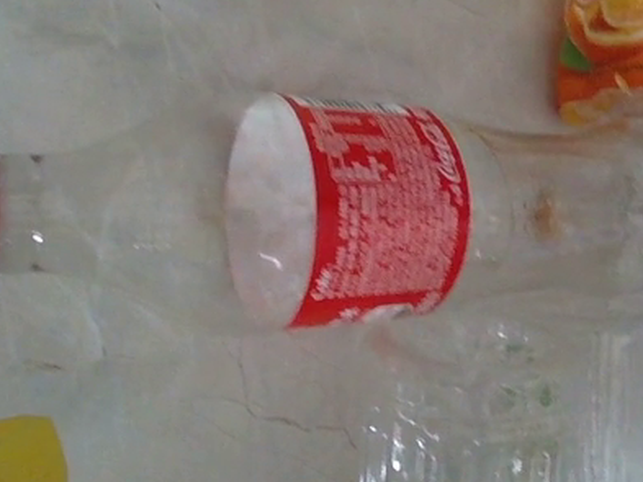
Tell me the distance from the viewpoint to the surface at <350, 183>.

The camera is 14.9 centimetres from the surface at <350, 183>.

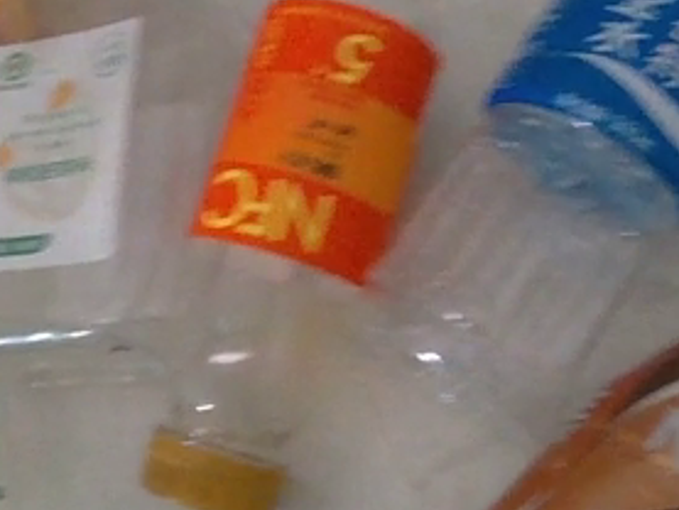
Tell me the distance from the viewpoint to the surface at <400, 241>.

The camera is 26.3 centimetres from the surface at <400, 241>.

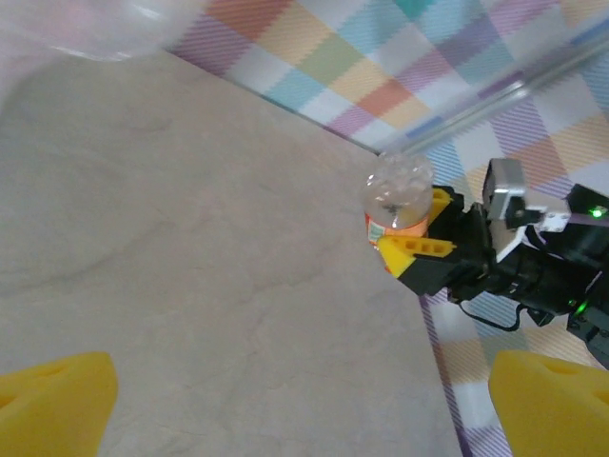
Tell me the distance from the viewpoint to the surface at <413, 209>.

The camera is 30.9 centimetres from the surface at <413, 209>.

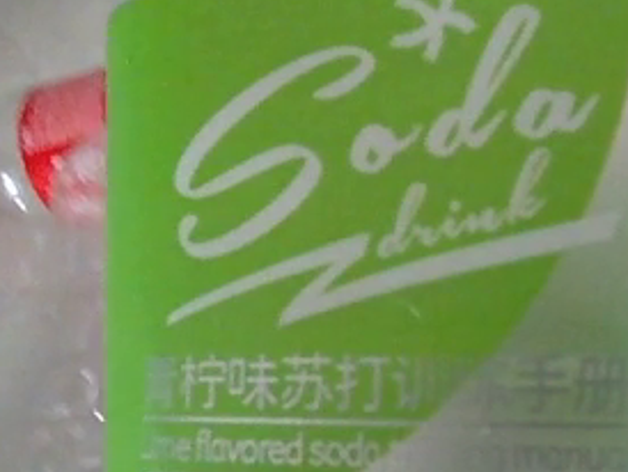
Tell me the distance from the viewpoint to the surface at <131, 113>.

The camera is 6.7 centimetres from the surface at <131, 113>.

